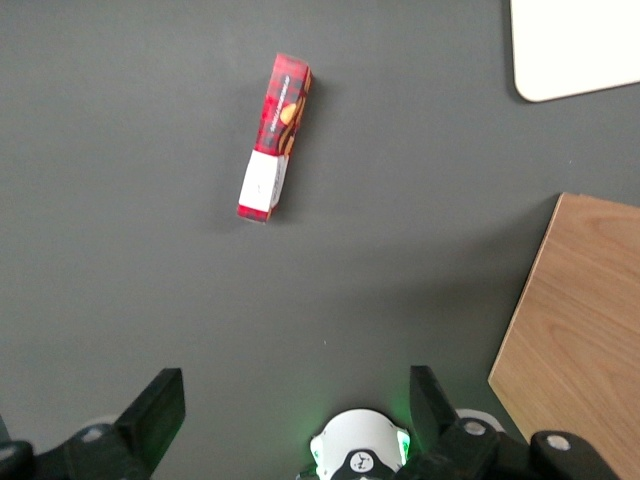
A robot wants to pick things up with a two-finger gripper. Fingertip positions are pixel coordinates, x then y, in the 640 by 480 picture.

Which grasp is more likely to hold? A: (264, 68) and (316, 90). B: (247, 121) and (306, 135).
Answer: B

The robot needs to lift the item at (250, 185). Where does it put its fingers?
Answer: [[252, 135], [292, 148]]

